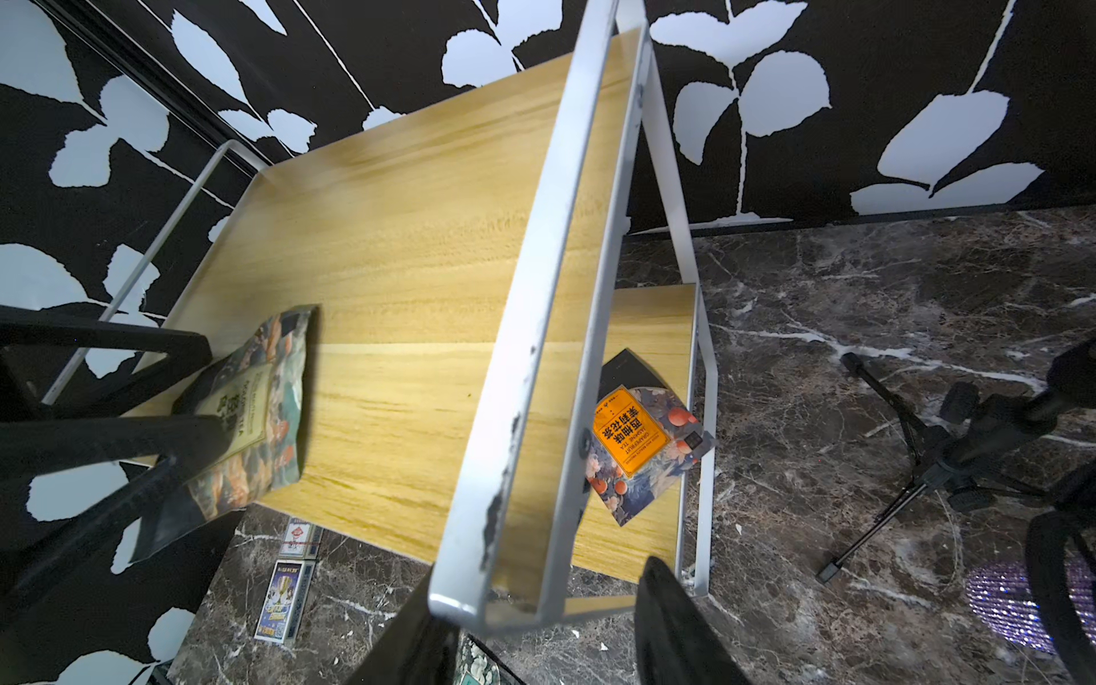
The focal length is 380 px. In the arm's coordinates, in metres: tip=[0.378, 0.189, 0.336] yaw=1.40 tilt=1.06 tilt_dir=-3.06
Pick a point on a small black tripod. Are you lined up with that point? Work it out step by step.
Small black tripod: pixel (953, 460)
Where the gripper would land if lowered straight down: (545, 571)
Offset right in the picture ~ 0.189 m
Offset up in the picture ~ 0.069 m
Picture right, in the arm's axes = (cos(yaw), sin(yaw)) = (cos(1.40), sin(1.40)) = (0.170, 0.985)
Picture up, in the arm's axes = (-sin(yaw), cos(yaw)) = (-0.985, 0.170)
Move = offset right * picture right + offset up * picture up = 0.189 * (0.170, 0.985) + 0.069 * (-0.985, 0.170) = (-0.036, 0.198) m
Goal = tip + move = (0.378, 0.189) + (-0.036, 0.198) = (0.342, 0.387) m
Distance to move = sqrt((-0.036)**2 + 0.198**2) = 0.201 m
Lined up (within 0.02 m)? 0.201 >= 0.02, so no
